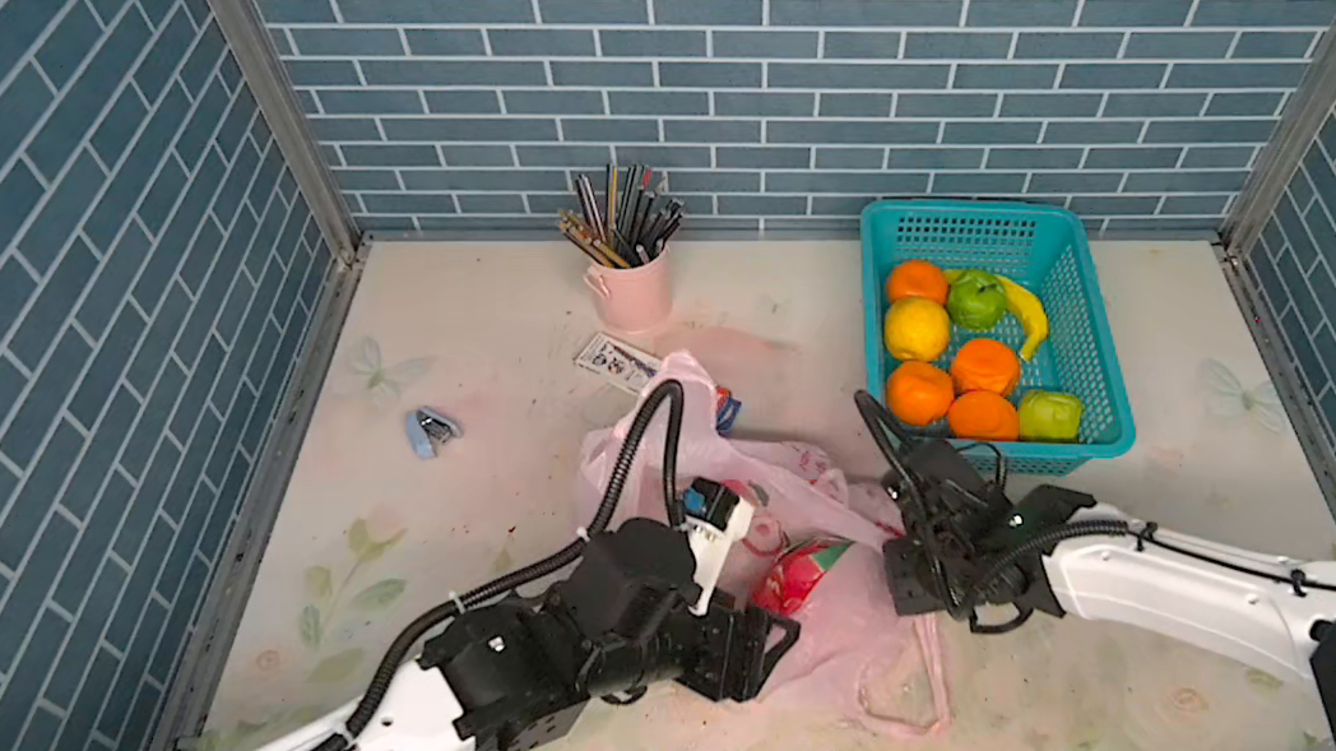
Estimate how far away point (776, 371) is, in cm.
111.5
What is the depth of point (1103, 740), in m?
0.839
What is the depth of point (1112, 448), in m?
0.916
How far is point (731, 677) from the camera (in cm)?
66.2
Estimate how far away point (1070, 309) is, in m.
1.080
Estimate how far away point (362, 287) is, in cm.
118.8
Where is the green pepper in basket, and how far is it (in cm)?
(978, 296), 109.7 cm
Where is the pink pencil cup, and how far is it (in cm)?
(630, 300), 108.1 cm
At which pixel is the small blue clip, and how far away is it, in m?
(426, 427), 1.023 m
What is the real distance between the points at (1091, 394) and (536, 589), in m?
0.641
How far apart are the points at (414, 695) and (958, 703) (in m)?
0.526
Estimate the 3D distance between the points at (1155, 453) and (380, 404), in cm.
87.1
